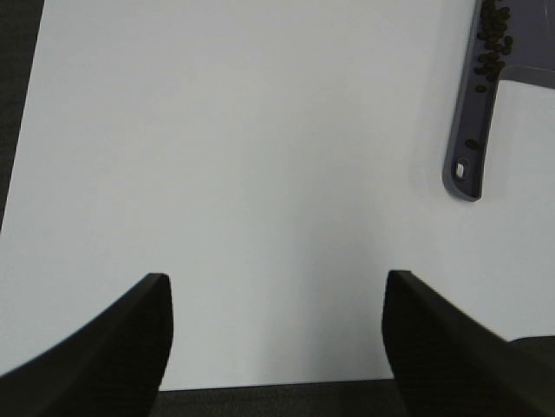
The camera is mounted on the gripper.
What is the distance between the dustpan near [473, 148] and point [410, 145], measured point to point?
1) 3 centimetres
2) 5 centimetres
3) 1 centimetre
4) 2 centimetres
2
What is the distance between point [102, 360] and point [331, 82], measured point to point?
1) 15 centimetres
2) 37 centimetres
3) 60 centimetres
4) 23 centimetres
2
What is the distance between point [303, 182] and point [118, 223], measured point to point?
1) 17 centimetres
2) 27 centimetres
1
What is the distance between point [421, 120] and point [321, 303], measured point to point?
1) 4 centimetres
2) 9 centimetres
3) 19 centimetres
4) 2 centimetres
3
